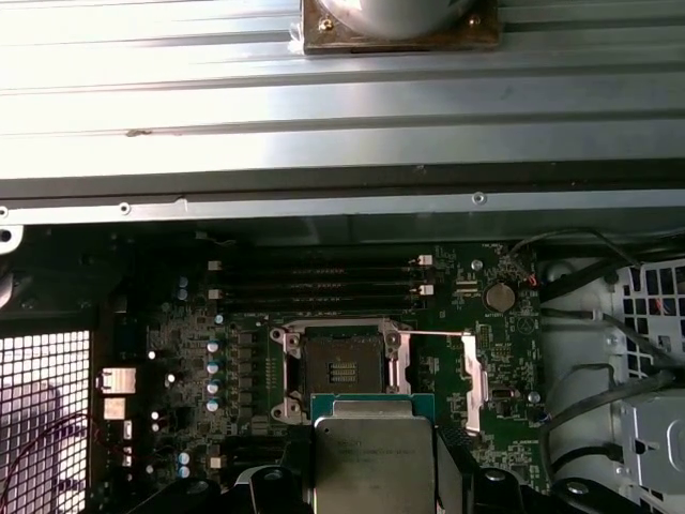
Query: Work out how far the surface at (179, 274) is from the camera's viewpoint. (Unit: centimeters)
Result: 31.4 cm
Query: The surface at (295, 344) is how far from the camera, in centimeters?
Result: 30.3 cm
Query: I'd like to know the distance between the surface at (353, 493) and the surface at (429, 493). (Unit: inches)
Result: 0.9 in
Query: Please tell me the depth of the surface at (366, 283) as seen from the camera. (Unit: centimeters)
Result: 30.6 cm
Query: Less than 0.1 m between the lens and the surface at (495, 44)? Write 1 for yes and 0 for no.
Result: 0
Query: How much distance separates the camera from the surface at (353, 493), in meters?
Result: 0.133 m
